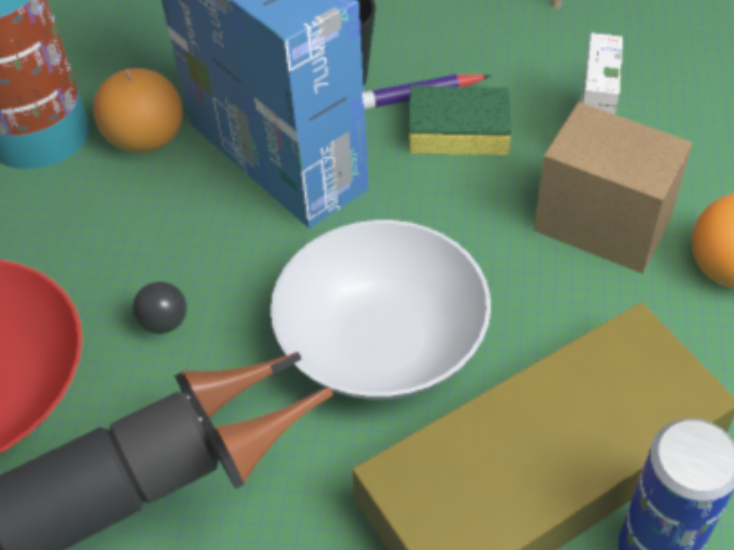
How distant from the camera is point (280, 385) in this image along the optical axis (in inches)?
30.77

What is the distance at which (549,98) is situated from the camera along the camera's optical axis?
964 mm

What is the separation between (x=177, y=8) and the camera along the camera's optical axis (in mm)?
832

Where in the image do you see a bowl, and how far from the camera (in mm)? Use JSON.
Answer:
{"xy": [381, 309], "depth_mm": 816}

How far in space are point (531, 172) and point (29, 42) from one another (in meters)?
0.419

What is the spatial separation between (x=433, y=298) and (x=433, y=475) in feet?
0.580

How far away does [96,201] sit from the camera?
90.2 centimetres

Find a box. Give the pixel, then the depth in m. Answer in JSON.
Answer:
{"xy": [532, 460], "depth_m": 0.679}

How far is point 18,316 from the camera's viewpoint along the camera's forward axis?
81.5cm

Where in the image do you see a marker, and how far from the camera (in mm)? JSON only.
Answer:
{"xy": [403, 91], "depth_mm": 954}

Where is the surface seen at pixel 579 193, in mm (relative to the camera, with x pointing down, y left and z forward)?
(-63, -166, 802)

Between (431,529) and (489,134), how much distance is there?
380 millimetres

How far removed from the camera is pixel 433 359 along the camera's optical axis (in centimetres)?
78.2

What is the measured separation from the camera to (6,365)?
31.43 inches

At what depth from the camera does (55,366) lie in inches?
30.84

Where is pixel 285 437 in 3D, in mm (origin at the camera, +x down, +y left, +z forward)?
(116, 57, 754)
